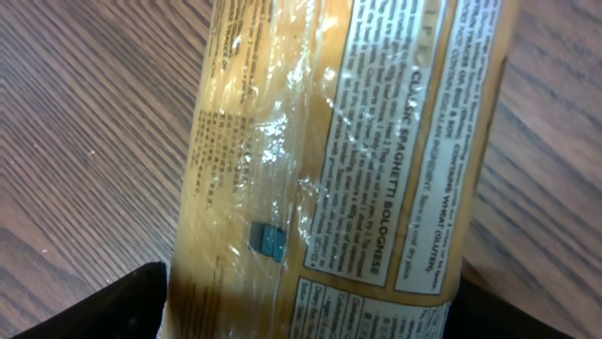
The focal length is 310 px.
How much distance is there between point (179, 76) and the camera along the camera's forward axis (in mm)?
115

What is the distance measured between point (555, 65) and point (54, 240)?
7.76 inches

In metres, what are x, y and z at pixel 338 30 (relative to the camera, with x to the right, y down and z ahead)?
(0.009, -0.029, 0.065)

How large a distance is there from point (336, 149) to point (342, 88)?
0.043ft

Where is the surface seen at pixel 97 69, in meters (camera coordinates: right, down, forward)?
(-0.082, -0.040, 0.123)

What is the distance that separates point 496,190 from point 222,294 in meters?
0.085

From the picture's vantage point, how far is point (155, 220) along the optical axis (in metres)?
0.120

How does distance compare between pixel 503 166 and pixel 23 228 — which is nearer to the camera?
pixel 503 166

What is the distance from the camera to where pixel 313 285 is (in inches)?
2.67

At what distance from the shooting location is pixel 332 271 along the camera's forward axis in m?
0.067

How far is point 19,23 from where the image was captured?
0.429ft

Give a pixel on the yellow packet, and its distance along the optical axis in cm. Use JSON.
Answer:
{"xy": [329, 141], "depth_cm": 6.6}

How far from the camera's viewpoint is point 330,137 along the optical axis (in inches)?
2.60

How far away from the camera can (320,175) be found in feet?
0.219

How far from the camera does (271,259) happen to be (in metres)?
0.070

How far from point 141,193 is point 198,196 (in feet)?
0.185

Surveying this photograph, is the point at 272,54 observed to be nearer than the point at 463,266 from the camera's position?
Yes

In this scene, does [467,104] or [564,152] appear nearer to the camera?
[467,104]
